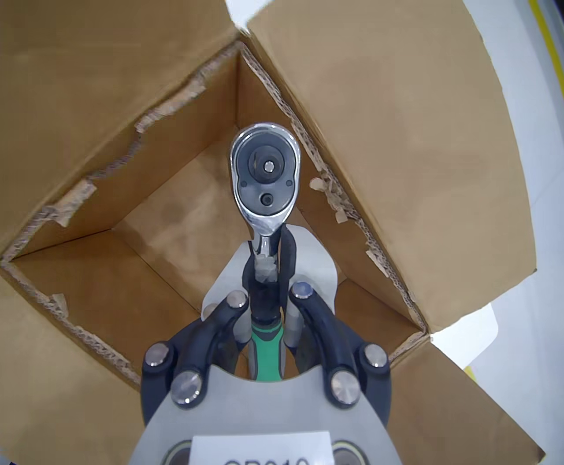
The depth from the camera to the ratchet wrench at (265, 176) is 3.6 inches.
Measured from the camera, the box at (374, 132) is 6.0 inches away.
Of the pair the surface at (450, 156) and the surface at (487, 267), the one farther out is the surface at (487, 267).
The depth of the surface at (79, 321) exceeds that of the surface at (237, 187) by 2.7 inches.
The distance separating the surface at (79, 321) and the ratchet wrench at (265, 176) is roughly 7.5 inches.
